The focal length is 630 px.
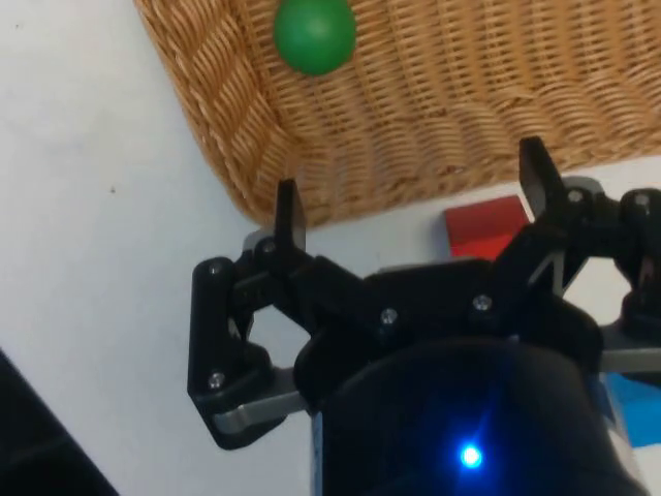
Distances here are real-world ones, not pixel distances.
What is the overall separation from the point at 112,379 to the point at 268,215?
25.3 centimetres

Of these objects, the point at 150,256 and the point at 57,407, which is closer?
the point at 150,256

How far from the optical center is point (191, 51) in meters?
0.322

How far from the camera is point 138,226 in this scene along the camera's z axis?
1.460 ft

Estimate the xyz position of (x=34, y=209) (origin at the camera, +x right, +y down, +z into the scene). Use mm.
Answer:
(-208, -35, 441)

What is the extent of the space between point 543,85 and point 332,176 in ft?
0.432

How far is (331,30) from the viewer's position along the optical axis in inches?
12.38

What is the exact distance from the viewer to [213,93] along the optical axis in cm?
33.7

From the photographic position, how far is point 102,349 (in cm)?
51.1

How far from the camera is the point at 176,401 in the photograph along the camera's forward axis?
1.770 feet

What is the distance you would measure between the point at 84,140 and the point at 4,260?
126 mm

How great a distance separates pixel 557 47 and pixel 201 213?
24.7 centimetres

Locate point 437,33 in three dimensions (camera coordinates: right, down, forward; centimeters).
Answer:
(5.8, -12.5, 34.9)

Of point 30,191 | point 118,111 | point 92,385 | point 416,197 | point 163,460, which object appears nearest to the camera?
point 416,197

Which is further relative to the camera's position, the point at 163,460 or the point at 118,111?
the point at 163,460

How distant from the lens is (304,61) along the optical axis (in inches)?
12.65

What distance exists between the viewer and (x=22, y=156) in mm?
419
